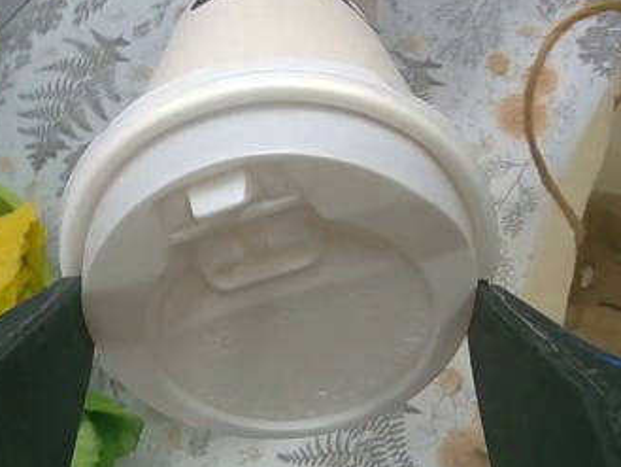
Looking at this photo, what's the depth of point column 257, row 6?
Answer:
Approximately 7.0 in.
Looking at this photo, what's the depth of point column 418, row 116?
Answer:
Approximately 5.2 in.
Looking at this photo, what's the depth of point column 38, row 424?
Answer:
Approximately 4.5 in.
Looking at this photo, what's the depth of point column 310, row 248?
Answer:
Approximately 5.3 in.
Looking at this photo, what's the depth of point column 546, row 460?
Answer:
Approximately 4.2 in.
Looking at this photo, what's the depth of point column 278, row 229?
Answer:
Approximately 5.2 in.
